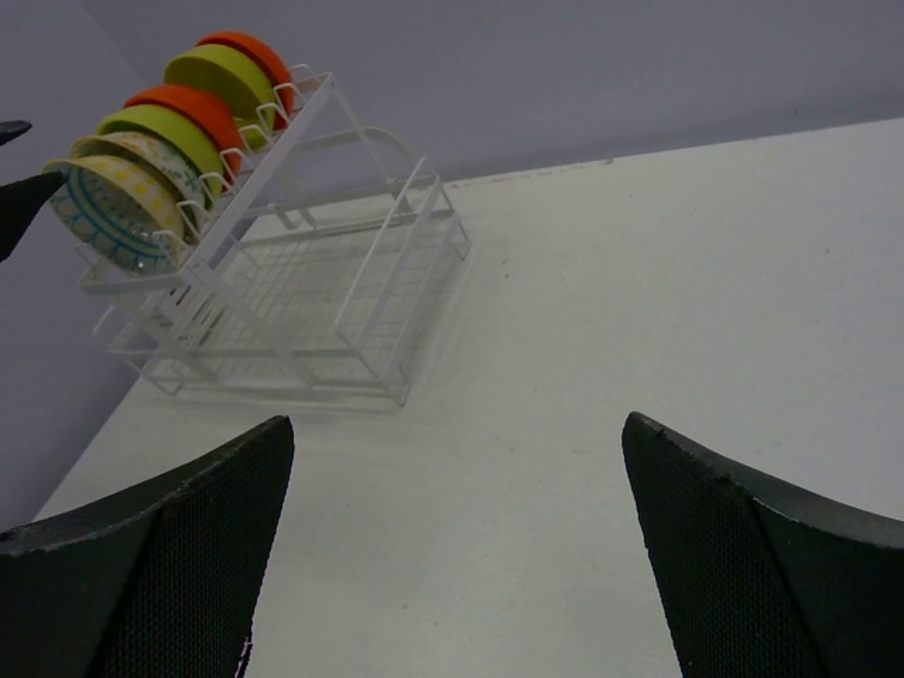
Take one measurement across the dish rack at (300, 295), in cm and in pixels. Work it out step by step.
Actual span: about 51.9 cm
Edges: (162, 389), (431, 165)
Span in pixels = sqrt((431 - 162)^2 + (389 - 165)^2) = 350 px
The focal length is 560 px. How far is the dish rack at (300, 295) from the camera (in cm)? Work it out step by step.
Distance = focal length * actual span / span in pixels = 560 * 51.9 / 350 = 83.0 cm
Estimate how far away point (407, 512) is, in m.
0.508
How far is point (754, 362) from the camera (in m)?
0.468
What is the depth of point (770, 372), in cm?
45.8
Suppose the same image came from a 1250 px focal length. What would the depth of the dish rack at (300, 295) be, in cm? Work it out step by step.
Distance = focal length * actual span / span in pixels = 1250 * 51.9 / 350 = 185.4 cm
